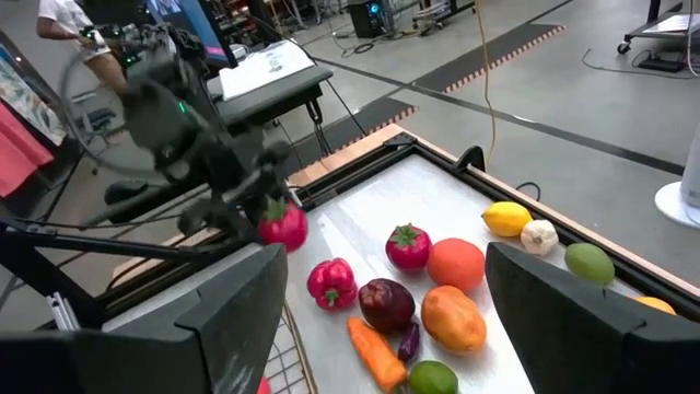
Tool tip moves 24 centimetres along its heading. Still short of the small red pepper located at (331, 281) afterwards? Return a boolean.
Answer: true
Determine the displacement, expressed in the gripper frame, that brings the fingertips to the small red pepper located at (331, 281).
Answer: left by 4.6 centimetres, then down by 23.7 centimetres, then forward by 34.6 centimetres
